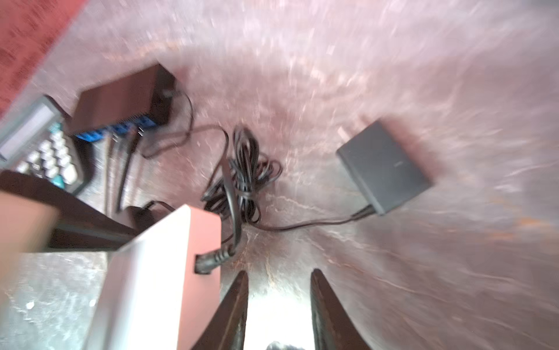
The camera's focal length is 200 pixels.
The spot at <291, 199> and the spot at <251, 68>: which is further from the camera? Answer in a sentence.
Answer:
The more distant is the spot at <251, 68>.
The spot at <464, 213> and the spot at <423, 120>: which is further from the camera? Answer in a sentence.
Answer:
The more distant is the spot at <423, 120>.
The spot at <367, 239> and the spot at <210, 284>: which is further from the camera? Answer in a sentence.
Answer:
The more distant is the spot at <367, 239>.
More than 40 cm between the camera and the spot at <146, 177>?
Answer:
No.
